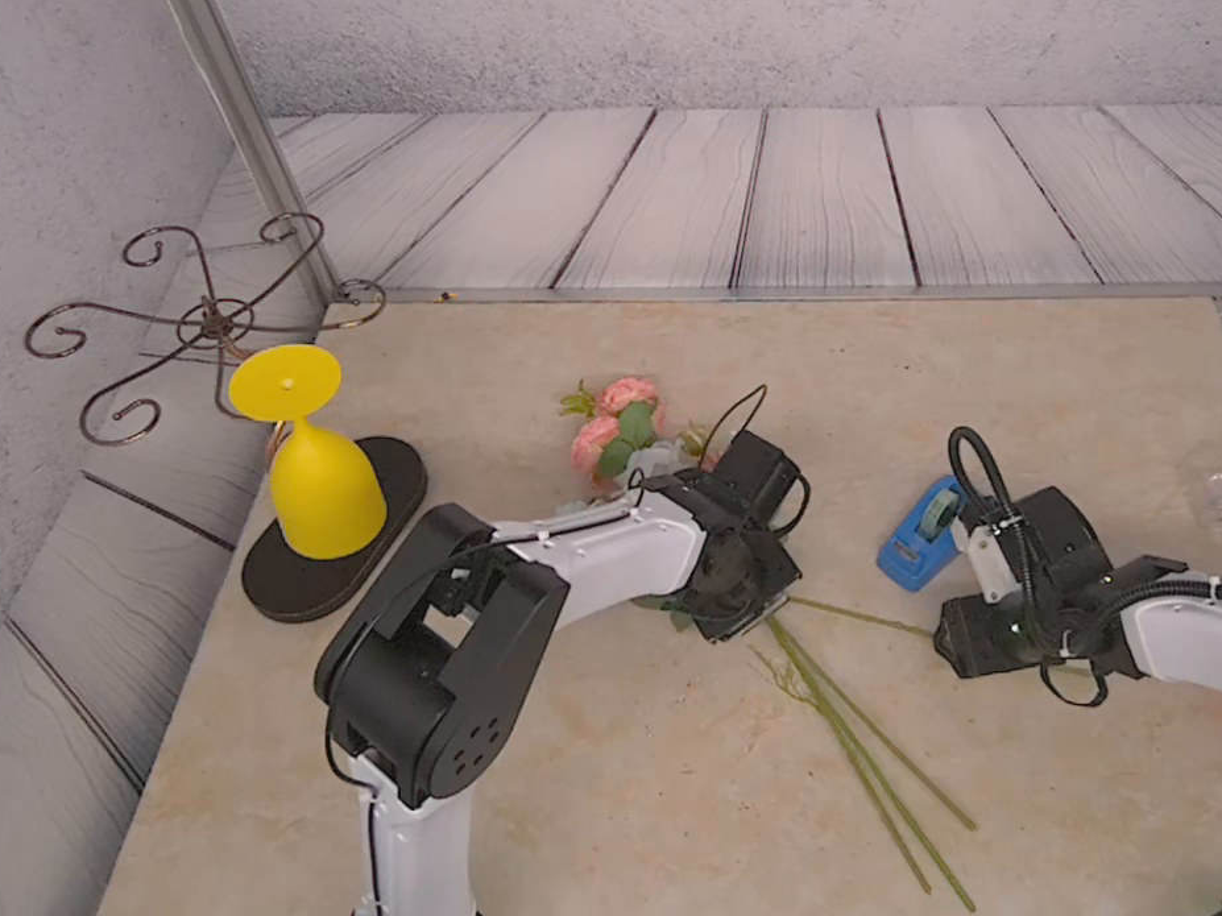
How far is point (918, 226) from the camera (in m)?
1.209
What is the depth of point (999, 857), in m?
0.819
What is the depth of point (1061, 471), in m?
1.073
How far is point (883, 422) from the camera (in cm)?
111.8
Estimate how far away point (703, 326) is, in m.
1.212
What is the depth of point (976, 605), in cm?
83.7
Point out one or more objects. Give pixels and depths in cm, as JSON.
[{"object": "wrought iron scroll stand", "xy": [216, 322], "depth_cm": 77.4}, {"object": "yellow plastic goblet", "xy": [323, 493], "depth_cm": 77.0}]
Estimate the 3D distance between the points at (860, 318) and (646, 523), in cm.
62.6
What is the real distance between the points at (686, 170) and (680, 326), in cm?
19.0
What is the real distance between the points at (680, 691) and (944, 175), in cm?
64.3
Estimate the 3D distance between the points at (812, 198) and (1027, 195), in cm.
25.3
